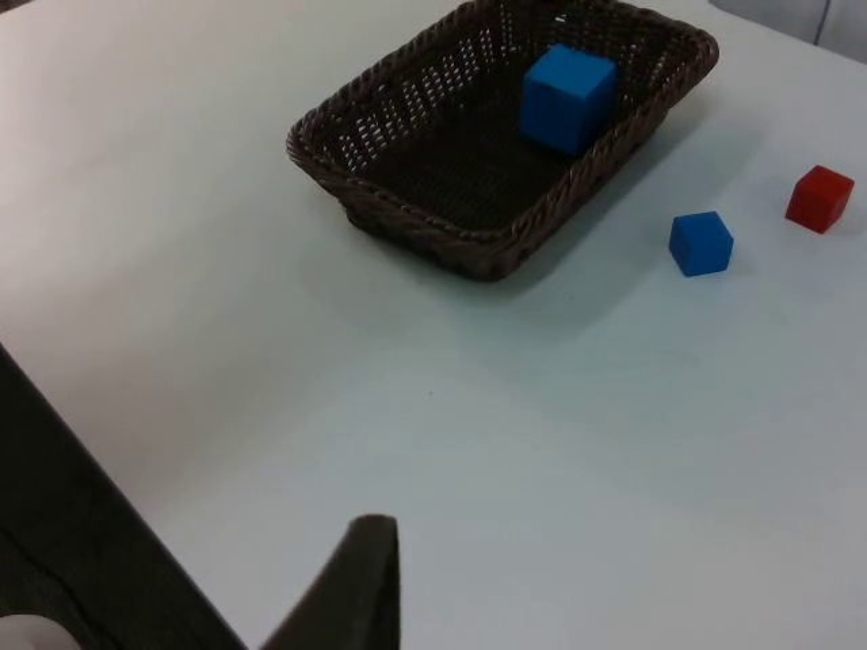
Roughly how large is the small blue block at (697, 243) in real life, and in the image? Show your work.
Physical size ≈ 4.1 cm
Edges: (669, 248), (732, 239)
Size in the image = √((732 - 669)² + (248 - 239)²) = 64 px
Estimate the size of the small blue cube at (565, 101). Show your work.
Physical size ≈ 7.0 cm
Edges: (552, 146), (581, 52)
Size in the image = √((581 - 552)² + (146 - 52)²) = 98 px
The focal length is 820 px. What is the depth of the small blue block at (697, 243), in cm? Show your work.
Distance from the camera = focal length × physical size / size in the image = 820 × 4.1 / 64 = 52.5 cm
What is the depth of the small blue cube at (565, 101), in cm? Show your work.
Distance from the camera = focal length × physical size / size in the image = 820 × 7.0 / 98 = 58.6 cm
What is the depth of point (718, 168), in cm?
62.5
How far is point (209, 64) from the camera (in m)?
0.755
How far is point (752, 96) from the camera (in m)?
0.684
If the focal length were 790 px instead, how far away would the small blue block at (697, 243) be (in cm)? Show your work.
Distance from the camera = focal length × physical size / size in the image = 790 × 4.1 / 64 = 50.6 cm
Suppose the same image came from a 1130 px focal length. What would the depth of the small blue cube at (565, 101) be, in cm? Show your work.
Distance from the camera = focal length × physical size / size in the image = 1130 × 7.0 / 98 = 80.7 cm
